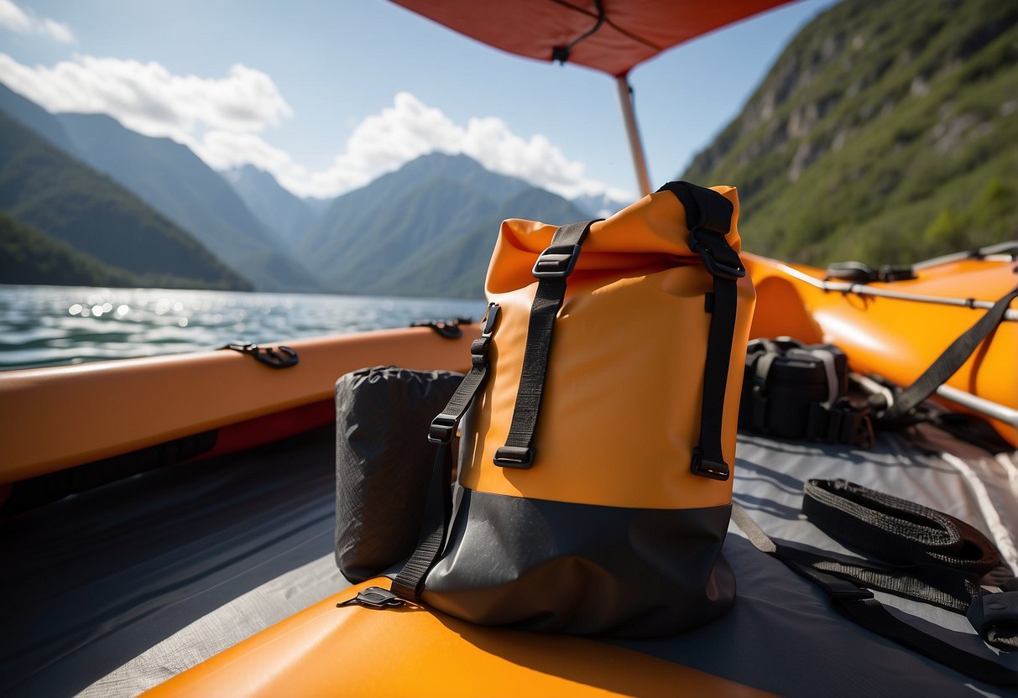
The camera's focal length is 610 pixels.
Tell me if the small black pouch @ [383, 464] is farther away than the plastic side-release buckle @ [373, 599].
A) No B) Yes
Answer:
B) Yes
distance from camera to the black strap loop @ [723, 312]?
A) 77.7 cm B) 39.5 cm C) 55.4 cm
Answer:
C) 55.4 cm
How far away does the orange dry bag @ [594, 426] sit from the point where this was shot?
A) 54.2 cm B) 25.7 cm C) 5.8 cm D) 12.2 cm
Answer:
A) 54.2 cm
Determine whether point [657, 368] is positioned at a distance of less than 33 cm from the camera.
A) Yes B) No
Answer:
B) No
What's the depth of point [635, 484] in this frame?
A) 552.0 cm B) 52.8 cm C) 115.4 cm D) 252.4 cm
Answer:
B) 52.8 cm
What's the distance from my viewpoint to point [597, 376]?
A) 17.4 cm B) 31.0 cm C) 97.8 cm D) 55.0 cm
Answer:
D) 55.0 cm
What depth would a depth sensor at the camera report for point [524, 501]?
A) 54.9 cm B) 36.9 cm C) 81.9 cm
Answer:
A) 54.9 cm
